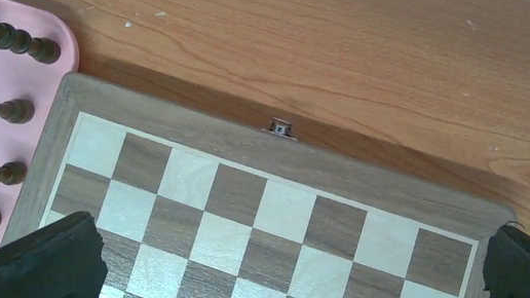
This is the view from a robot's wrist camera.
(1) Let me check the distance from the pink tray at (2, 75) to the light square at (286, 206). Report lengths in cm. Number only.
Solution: 22.0
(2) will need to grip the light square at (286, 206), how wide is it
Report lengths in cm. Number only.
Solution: 3.1
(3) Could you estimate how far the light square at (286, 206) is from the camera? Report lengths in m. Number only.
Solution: 0.237
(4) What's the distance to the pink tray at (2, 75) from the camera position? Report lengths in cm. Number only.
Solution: 28.0
